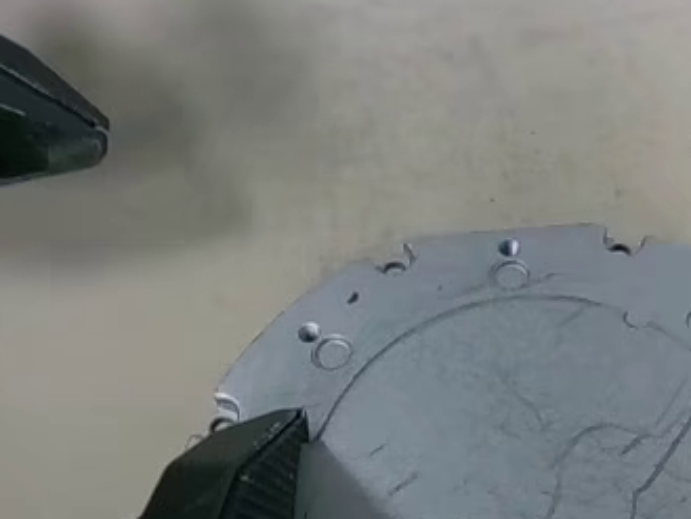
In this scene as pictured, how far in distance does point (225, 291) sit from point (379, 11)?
85mm

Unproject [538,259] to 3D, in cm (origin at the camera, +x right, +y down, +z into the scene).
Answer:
(2.6, 0.0, 11.1)

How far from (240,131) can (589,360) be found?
0.380ft

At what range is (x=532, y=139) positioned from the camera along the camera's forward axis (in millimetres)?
183

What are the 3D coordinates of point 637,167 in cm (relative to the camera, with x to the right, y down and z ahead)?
(6.2, -2.0, 17.4)

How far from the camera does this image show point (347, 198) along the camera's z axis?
0.181 meters

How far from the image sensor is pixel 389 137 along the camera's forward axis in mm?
189

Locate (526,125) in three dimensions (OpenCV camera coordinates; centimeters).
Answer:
(4.1, -3.0, 18.6)

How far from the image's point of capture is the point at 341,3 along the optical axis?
21.5 centimetres

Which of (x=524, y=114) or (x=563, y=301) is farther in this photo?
(x=524, y=114)

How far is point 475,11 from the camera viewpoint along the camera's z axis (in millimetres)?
208

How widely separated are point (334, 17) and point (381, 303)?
0.120 meters

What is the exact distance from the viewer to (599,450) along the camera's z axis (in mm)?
93

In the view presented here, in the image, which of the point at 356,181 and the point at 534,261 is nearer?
the point at 534,261

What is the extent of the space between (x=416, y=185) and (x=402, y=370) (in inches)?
3.25

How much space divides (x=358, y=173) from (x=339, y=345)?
8.1 centimetres

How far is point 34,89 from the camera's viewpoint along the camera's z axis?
0.474ft

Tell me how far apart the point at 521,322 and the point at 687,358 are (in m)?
0.021

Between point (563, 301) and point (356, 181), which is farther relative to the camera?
point (356, 181)

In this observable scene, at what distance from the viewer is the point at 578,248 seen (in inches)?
4.43

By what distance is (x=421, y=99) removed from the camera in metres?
0.194
